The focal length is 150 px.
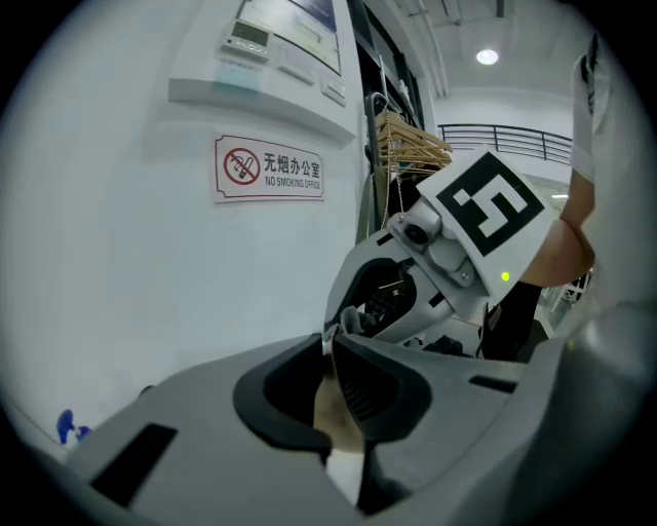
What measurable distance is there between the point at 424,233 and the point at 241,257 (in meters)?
0.270

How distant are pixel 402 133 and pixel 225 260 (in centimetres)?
68.8

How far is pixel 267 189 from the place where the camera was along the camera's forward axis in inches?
10.53

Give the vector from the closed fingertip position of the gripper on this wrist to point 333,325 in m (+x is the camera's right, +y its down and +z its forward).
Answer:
(-0.002, 0.006, 0.023)

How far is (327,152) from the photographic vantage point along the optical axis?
361 millimetres

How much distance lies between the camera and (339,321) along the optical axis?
0.136 m

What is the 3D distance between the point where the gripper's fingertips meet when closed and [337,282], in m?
0.048

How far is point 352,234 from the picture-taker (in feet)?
1.572

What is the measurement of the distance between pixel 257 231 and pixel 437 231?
0.892 feet

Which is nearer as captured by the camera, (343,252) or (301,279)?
(301,279)

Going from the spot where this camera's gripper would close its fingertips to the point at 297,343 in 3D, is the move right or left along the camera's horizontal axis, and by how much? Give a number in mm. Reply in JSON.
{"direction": "left", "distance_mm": 26}

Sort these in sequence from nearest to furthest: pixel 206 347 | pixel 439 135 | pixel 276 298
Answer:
1. pixel 206 347
2. pixel 276 298
3. pixel 439 135

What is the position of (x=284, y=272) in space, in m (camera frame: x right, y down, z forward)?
(-0.090, 0.028, 0.330)

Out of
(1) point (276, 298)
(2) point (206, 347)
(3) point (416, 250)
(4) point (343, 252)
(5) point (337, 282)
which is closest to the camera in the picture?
(3) point (416, 250)

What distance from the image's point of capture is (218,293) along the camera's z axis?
0.229 metres

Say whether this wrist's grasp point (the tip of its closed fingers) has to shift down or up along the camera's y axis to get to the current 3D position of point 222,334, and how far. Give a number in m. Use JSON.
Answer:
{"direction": "down", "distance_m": 0.084}

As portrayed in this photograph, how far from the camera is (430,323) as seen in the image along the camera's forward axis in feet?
0.326

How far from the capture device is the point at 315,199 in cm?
36.4

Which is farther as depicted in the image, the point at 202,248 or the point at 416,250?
the point at 202,248

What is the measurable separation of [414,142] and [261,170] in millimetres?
585

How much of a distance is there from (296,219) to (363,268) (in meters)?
0.240

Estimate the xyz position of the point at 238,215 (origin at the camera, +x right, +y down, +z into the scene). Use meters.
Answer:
(-0.149, -0.076, 0.238)

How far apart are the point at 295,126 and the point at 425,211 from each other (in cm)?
34.6

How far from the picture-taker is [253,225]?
261 millimetres

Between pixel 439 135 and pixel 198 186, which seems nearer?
pixel 198 186

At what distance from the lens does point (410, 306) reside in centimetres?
10.9

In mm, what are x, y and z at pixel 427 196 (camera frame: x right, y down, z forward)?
(70, -43, 91)
